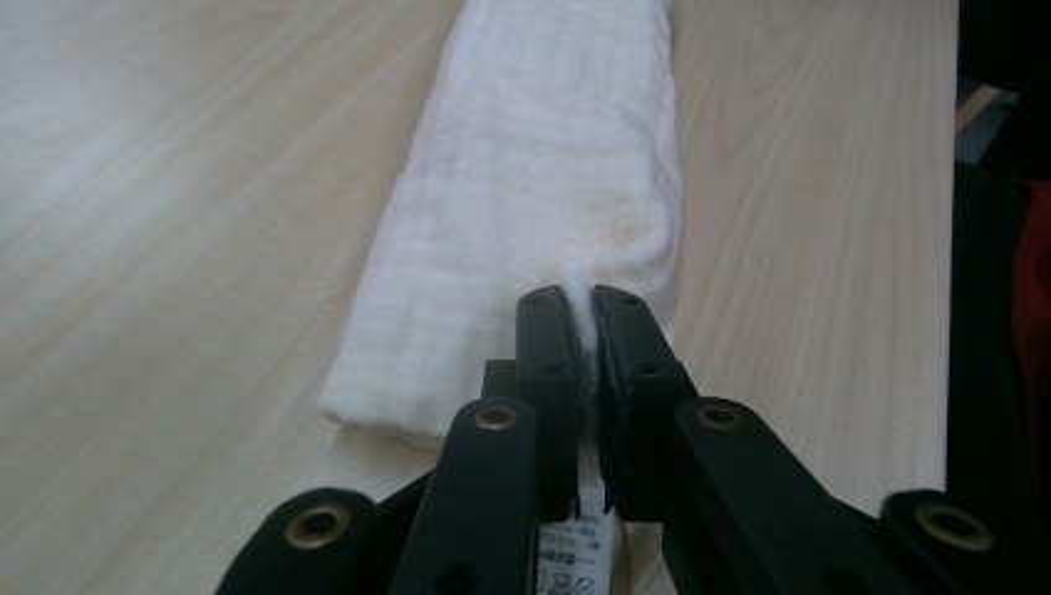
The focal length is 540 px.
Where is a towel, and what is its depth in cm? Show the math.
Pixel: (534, 204)
Edge pixels: (403, 176), (675, 269)
Span in pixels = sqrt((675 - 403)^2 + (269 - 176)^2) = 287 px
Real span ≈ 7.0 cm
Depth = focal length * real span / span in pixels = 540 * 7.0 / 287 = 13.2 cm
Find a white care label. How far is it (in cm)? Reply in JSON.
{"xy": [573, 554], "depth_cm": 8.0}
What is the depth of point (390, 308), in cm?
10.3
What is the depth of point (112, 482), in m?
0.103
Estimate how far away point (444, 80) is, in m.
0.165
